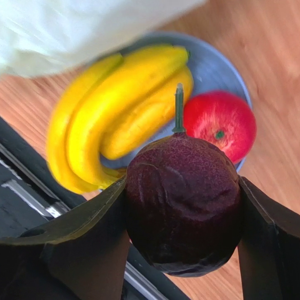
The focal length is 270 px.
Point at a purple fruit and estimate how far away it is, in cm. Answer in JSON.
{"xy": [182, 193], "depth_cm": 10.7}
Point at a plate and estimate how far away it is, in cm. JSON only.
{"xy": [219, 56], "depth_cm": 26.8}
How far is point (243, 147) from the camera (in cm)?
25.0
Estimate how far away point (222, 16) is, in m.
0.27
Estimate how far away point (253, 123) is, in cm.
25.2
